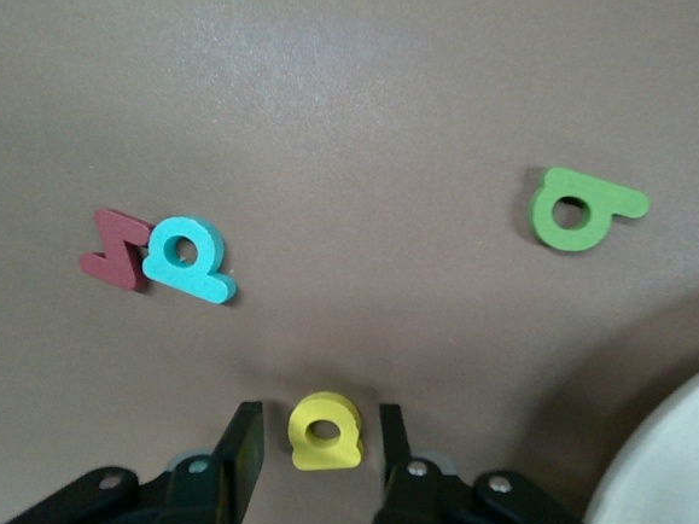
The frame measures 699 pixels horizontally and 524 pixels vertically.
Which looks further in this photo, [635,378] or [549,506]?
[635,378]

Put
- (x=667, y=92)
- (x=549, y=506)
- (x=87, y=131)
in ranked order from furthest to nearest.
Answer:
(x=87, y=131)
(x=667, y=92)
(x=549, y=506)

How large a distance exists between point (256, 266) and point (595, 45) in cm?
13.2

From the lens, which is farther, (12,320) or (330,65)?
(12,320)

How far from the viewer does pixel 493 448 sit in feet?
0.523

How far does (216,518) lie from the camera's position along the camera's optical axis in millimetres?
94

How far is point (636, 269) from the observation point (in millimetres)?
150

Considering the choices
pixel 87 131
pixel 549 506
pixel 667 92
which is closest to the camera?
pixel 549 506

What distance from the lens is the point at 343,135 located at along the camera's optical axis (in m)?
0.156

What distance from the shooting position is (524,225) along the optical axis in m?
0.152

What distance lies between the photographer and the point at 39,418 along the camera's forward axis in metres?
0.177

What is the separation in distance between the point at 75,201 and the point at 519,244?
156mm

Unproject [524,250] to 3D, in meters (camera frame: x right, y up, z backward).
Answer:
(0.058, 0.004, -0.153)

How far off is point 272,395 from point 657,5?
0.586 ft

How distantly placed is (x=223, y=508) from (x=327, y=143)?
0.112 metres

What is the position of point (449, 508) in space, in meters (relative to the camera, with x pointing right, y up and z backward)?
(0.023, -0.057, -0.107)

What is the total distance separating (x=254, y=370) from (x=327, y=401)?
0.096 feet

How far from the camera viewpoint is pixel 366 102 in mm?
154

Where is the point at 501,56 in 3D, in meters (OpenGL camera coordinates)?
(0.049, 0.066, -0.149)

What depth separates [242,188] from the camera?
0.529 ft

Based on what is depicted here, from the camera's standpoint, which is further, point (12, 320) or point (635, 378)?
point (12, 320)

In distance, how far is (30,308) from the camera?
174mm
